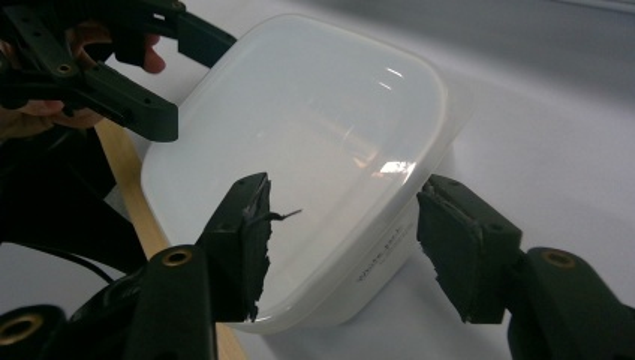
Who's closer to the camera, the spot at column 234, row 198 or the spot at column 122, row 122?
1) the spot at column 122, row 122
2) the spot at column 234, row 198
2
Compared with the spot at column 445, row 275, is the spot at column 491, row 332 farther from the camera?
1) Yes
2) No
1
How far is the spot at column 475, row 174 from where the picture was taken?
1) 26 cm
2) 9 cm
3) 15 cm
3
Can you estimate how far the spot at column 491, row 332 is from the spot at column 456, row 249?
1) 1 cm
2) 7 cm
3) 4 cm
4) 2 cm
2
From where the camera stands, is the spot at column 456, row 249 or the spot at column 469, row 84 closer?
1) the spot at column 456, row 249
2) the spot at column 469, row 84
1
Let me check the distance from the spot at column 122, row 122 to the spot at column 234, row 198.
1) 24 cm
2) 10 cm
3) 15 cm
2
how far is the spot at column 445, row 275 from the spot at column 469, row 84 in real life
1) 55 cm
2) 26 cm
3) 13 cm
4) 114 cm
3
